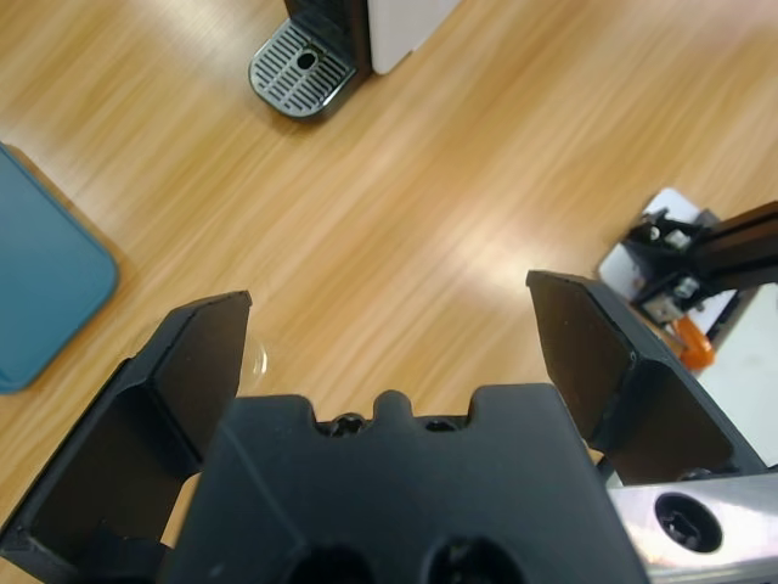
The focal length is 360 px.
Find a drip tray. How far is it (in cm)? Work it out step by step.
Position in the image: (296, 73)
Edges: (262, 48), (331, 100)
Size in pixels = √((331 − 262)² + (100 − 48)²) = 86 px
True size ≈ 8.1 cm
Distance from the camera = focal length × true size / size in pixels = 360 × 8.1 / 86 = 33.9 cm
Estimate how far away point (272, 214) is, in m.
0.339
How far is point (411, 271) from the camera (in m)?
0.334
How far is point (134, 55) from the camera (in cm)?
35.1
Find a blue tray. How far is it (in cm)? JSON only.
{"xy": [57, 274], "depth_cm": 33.4}
